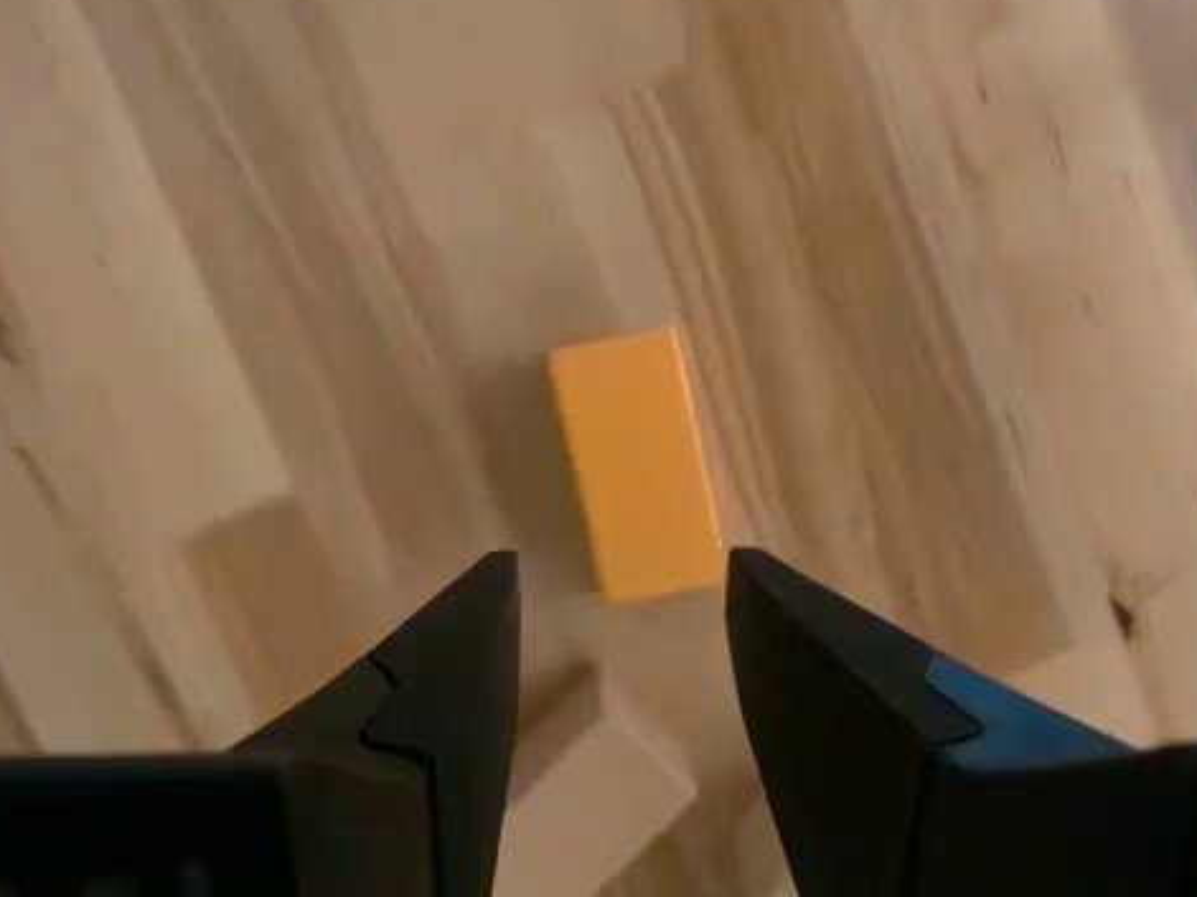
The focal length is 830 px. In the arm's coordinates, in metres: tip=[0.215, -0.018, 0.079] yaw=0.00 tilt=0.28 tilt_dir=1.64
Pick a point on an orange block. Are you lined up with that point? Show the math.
Orange block: at (621, 374)
Going straight down, the gripper lands at: (607, 497)
Gap right in the image ≈ 0.003 m
Gap up in the image ≈ 0.028 m
Image right, in the arm's axes = (cos(yaw), sin(yaw)) = (cos(0.00), sin(0.00)) = (1.000, 0.000)
Image up, in the arm's axes = (-sin(yaw), cos(yaw)) = (0.000, 1.000)
Move = gap right × image right + gap up × image up = 0.003 × (1.000, 0.000) + 0.028 × (0.000, 1.000) = (0.003, 0.028) m
New position = tip + move = (0.215, -0.018) + (0.003, 0.028) = (0.218, 0.010) m
Length of the move = √(0.003² + 0.028²) = 0.028 m
Lined up (within 0.02 m)? 0.028 ≥ 0.02, so no
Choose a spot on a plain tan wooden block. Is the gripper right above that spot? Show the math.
Plain tan wooden block: at (603, 786)
Going straight down, the gripper lands at: (607, 497)
Gap right in the image ≈ -0.001 m
Gap up in the image ≈ -0.063 m
Image right, in the arm's axes = (cos(yaw), sin(yaw)) = (cos(0.00), sin(0.00)) = (1.000, 0.000)
Image up, in the arm's axes = (-sin(yaw), cos(yaw)) = (0.000, 1.000)
Move = gap right × image right + gap up × image up = -0.001 × (1.000, 0.000) + (-0.063) × (0.000, 1.000) = (-0.001, -0.063) m
New position = tip + move = (0.215, -0.018) + (-0.001, -0.063) = (0.214, -0.081) m
Length of the move = √((-0.001)² + (-0.063)²) = 0.063 m
Lined up (within 0.02 m)? 0.063 ≥ 0.02, so no
